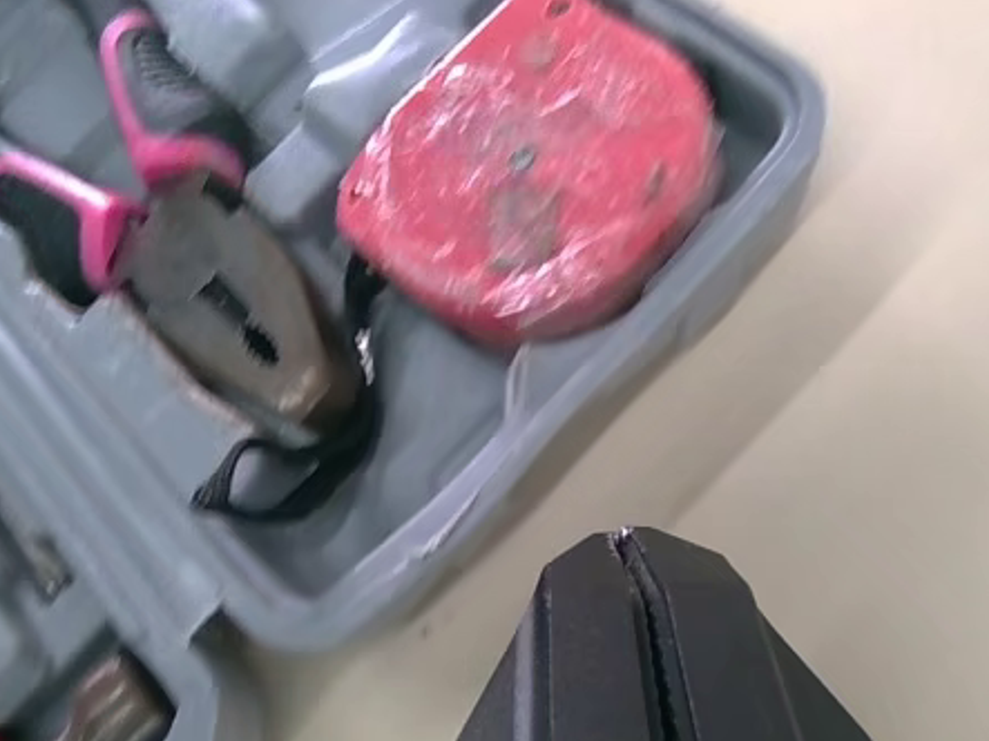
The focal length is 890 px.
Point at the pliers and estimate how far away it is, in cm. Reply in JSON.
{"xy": [217, 289], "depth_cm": 15.6}
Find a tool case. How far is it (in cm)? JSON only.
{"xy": [74, 440], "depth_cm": 15.4}
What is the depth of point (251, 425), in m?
0.146
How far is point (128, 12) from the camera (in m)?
0.176
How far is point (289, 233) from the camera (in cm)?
16.0
